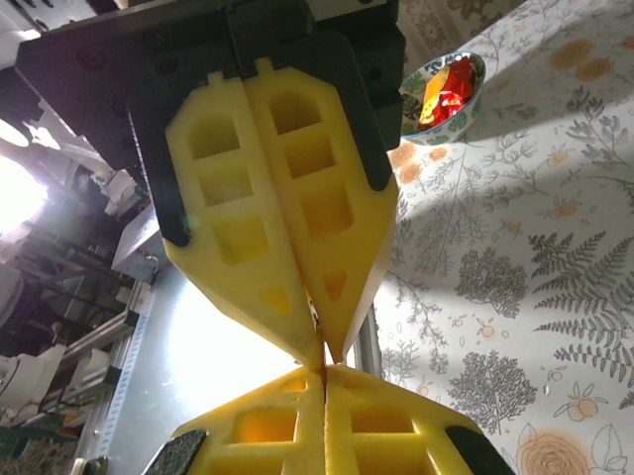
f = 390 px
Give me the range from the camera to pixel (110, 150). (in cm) Around 11.6 centimeters
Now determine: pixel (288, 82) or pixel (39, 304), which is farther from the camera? Pixel (39, 304)
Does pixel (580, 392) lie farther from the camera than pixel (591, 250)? No
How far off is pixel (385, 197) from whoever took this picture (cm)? Around 8.1 centimeters
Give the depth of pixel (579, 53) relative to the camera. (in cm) Around 39.2 centimeters
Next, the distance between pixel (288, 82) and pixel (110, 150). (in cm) Around 6.5 centimeters
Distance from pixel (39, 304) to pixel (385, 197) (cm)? Around 350.7 centimeters
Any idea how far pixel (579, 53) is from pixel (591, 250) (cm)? Around 23.2 centimeters
